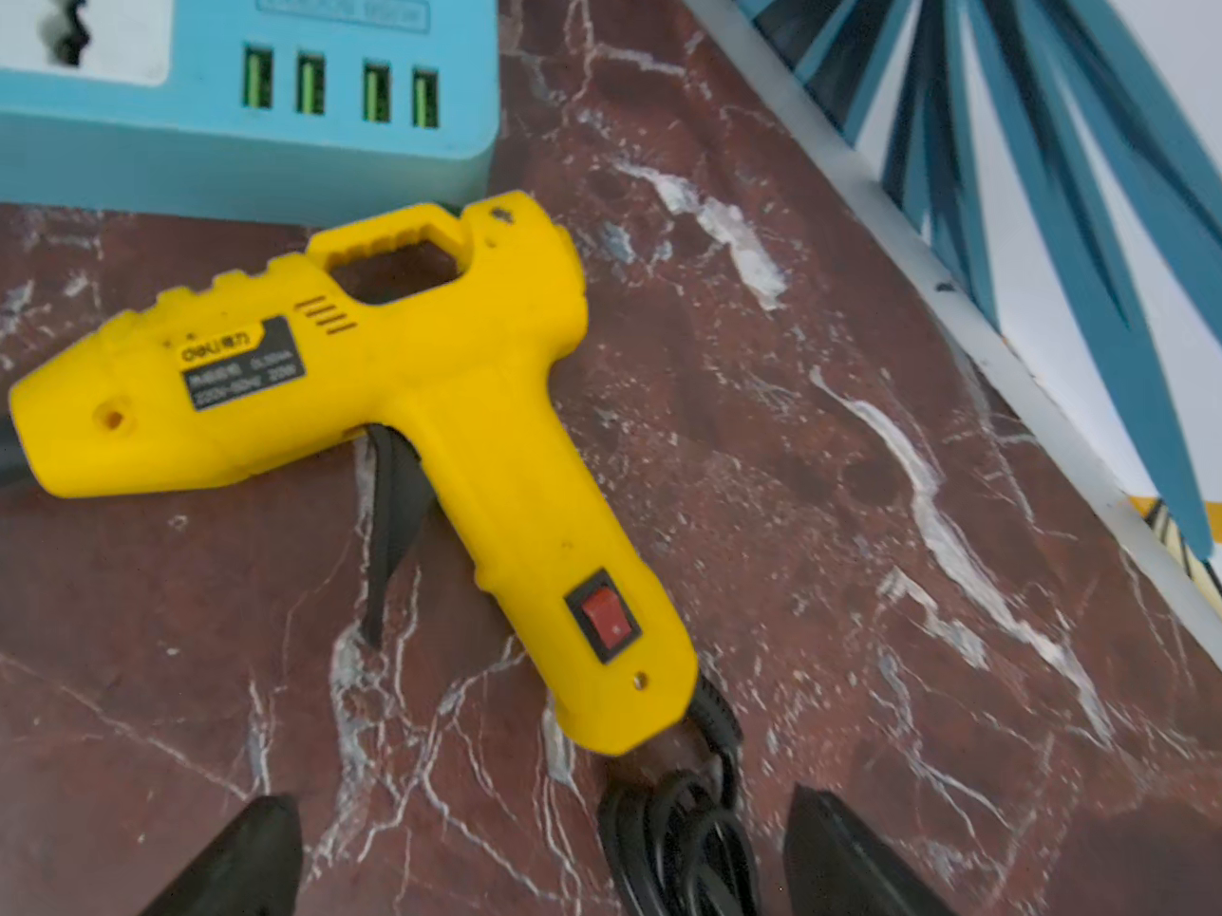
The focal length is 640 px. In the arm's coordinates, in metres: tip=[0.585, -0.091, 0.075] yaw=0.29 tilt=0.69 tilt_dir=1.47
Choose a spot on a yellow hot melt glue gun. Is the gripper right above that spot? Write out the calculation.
Yellow hot melt glue gun: at (321, 387)
Going straight down, the gripper lands at: (475, 735)
Gap right in the picture ~ -0.035 m
Gap up in the picture ~ 0.066 m
Picture right, in the arm's axes = (cos(yaw), sin(yaw)) = (cos(0.29), sin(0.29)) = (0.958, 0.286)
Picture up, in the arm's axes = (-sin(yaw), cos(yaw)) = (-0.286, 0.958)
Move = gap right * picture right + gap up * picture up = -0.035 * (0.958, 0.286) + 0.066 * (-0.286, 0.958) = (-0.052, 0.053) m
Target = tip + move = (0.585, -0.091) + (-0.052, 0.053) = (0.533, -0.038) m
Length of the move = sqrt((-0.052)**2 + 0.053**2) = 0.074 m
Lined up (within 0.02 m)? 0.074 >= 0.02, so no
